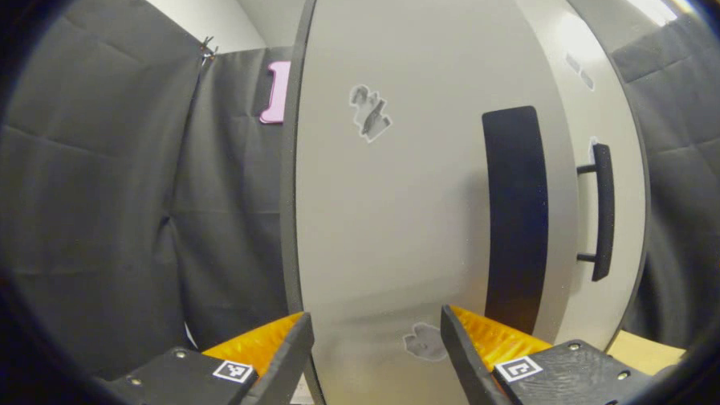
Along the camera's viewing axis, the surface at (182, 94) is 85.6 centimetres out.
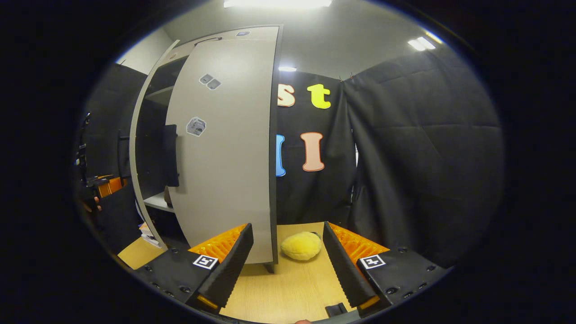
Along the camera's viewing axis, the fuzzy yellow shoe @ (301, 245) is 50.8 centimetres out.
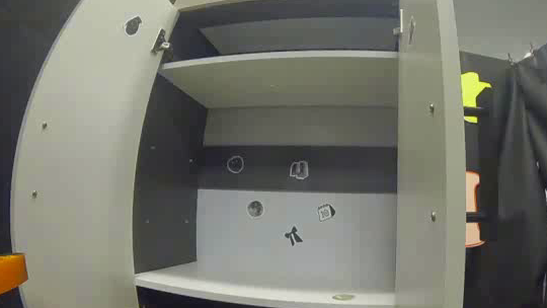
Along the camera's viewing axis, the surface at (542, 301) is 72.4 centimetres out.
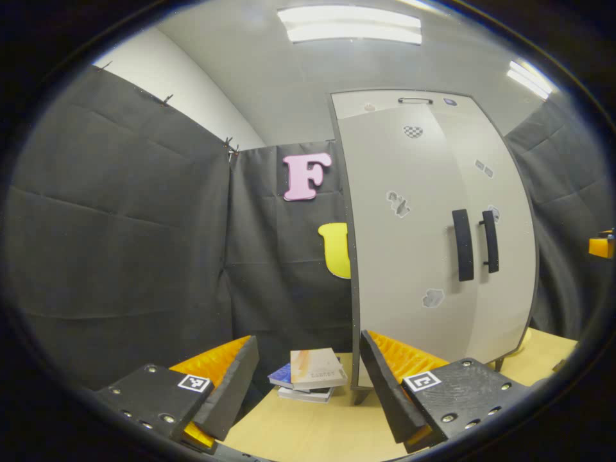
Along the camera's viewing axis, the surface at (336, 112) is 55.0 centimetres out.
